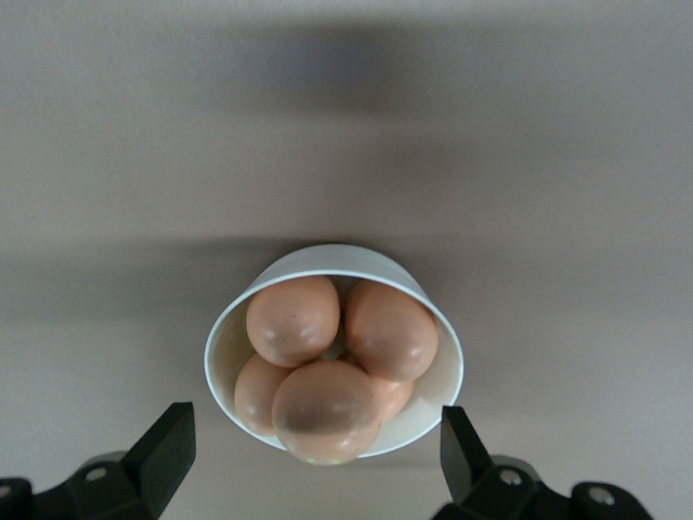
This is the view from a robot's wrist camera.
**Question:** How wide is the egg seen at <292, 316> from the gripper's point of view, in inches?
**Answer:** 1.6 in

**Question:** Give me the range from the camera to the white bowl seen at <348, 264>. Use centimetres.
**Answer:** 17.4 cm

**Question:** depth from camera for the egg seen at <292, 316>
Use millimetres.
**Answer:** 172 mm

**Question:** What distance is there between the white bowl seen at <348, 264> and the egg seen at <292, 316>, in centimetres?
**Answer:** 3.1 cm

